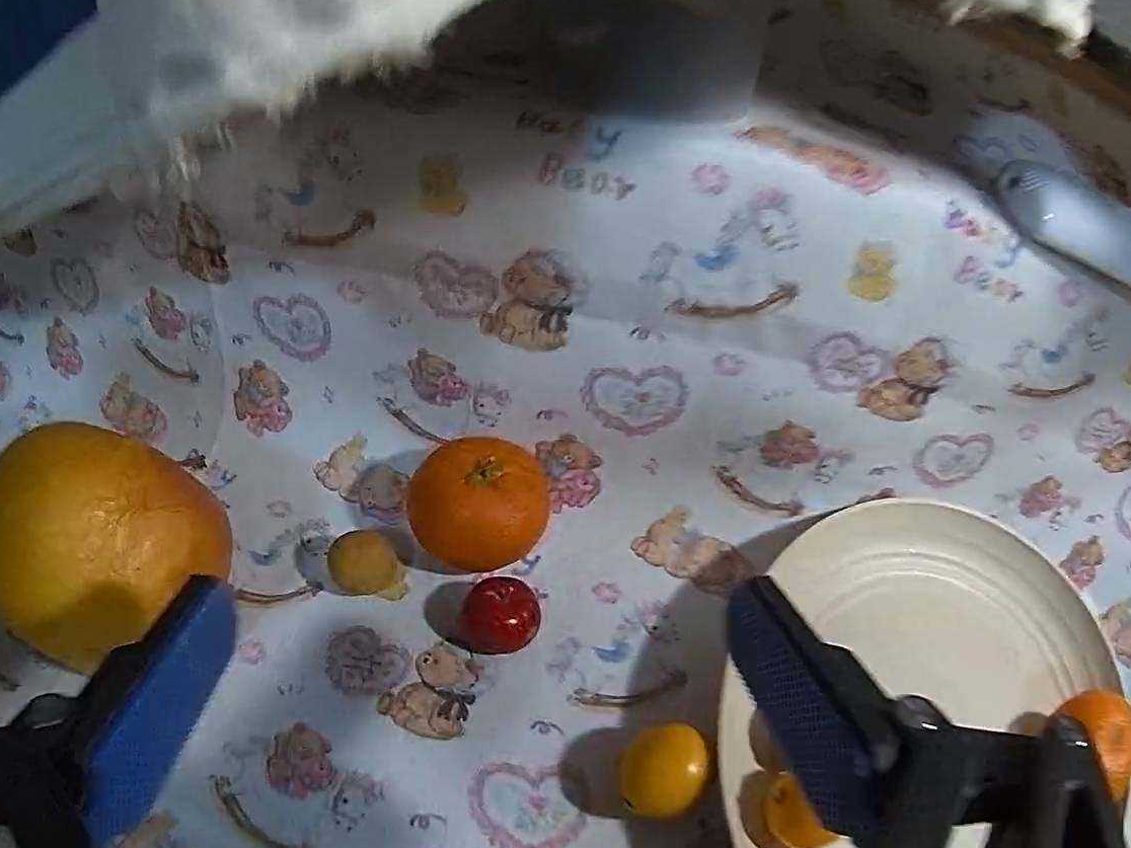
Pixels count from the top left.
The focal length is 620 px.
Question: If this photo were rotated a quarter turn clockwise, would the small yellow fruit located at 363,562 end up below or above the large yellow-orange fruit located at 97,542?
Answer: below

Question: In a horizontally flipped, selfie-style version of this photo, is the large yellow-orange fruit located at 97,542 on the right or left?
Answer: right

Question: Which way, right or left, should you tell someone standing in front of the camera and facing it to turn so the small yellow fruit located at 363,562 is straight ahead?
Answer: right

